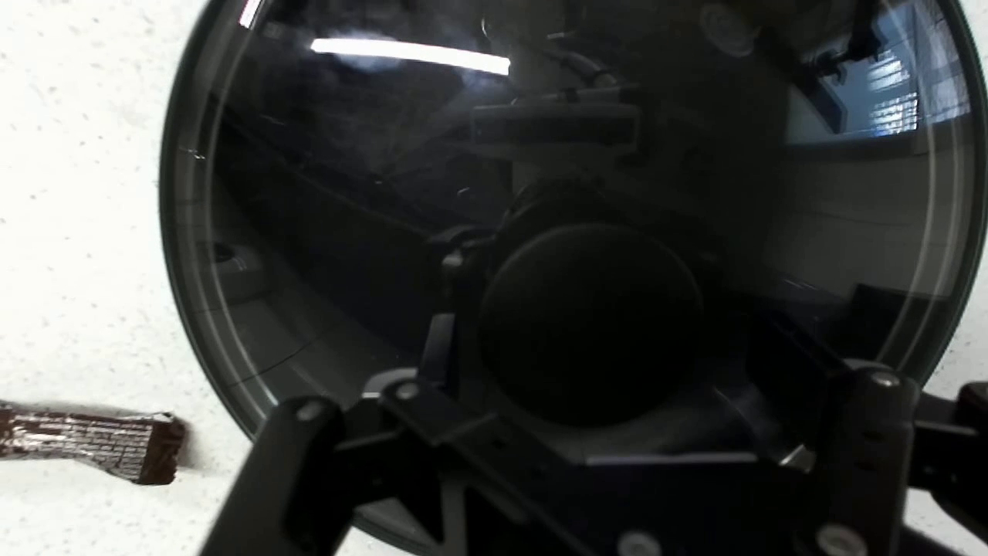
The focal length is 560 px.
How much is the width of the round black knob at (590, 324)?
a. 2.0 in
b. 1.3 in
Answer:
a. 2.0 in
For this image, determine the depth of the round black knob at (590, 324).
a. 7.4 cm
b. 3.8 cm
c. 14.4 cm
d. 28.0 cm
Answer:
c. 14.4 cm
